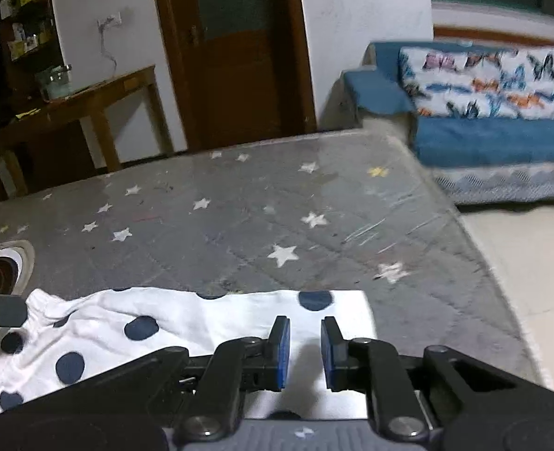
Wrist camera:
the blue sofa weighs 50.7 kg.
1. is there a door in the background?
yes, there's a brown door at the back of the room.
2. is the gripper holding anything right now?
no, its black fingers look empty, with the spotted cloth lying behind them.
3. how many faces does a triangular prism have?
five faces
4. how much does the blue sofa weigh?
50.7 kg
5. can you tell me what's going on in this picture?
a black gripper is in front of a grey table with stars on it and a white cloth with dark dots, with a door, a wooden table and a blue sofa in the background.
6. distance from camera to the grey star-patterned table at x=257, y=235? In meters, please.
about 0.31 metres
